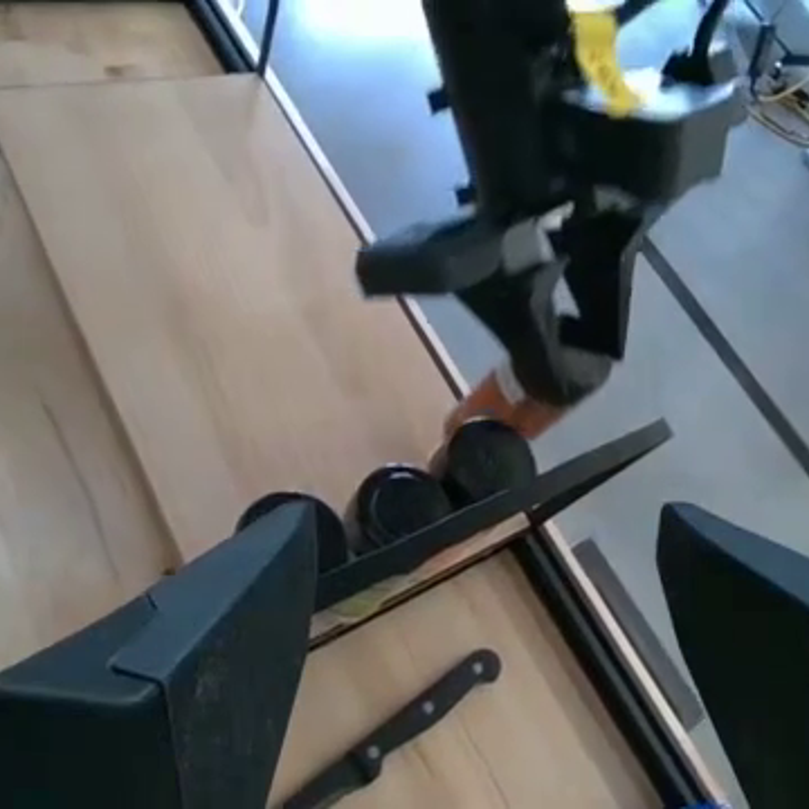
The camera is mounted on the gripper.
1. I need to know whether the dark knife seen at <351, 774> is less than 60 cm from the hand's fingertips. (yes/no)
Yes
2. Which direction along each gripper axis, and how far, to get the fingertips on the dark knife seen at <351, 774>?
Left 4.8 cm, down 25.8 cm, forward 19.2 cm
